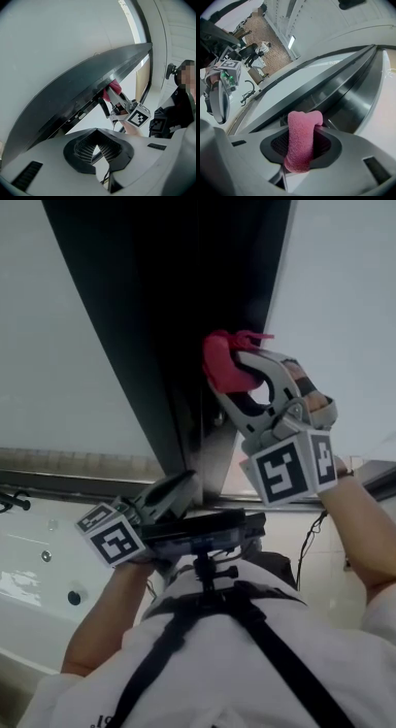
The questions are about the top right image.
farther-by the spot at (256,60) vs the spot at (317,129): 2.316 metres.
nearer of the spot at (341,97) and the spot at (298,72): The spot at (341,97).
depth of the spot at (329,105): 0.124 metres.
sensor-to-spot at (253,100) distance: 1.502 metres.
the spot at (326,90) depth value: 0.129 metres.
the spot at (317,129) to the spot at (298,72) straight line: 1.263 metres.
